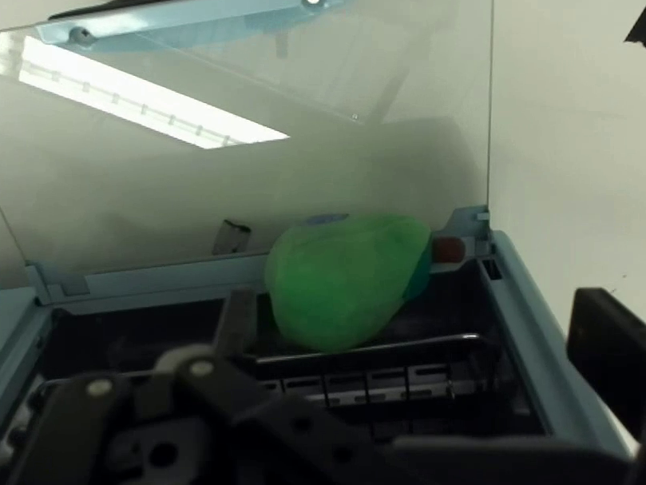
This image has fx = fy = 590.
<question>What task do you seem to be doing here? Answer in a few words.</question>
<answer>Handling a soft green object at a toy oven</answer>
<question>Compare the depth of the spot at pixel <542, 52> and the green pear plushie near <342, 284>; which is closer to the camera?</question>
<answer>green pear plushie near <342, 284></answer>
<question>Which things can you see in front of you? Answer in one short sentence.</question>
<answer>I can see a rounded green object, a light blue frame with a dark interior, a metal rack, a clear panel and parts of a gripper.</answer>
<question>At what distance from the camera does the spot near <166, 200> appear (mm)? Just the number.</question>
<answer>340</answer>
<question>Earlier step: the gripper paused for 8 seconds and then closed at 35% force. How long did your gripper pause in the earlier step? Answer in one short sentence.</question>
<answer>The gripper paused for 8 seconds.</answer>
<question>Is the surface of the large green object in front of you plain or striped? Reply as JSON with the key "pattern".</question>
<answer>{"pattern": "plain"}</answer>
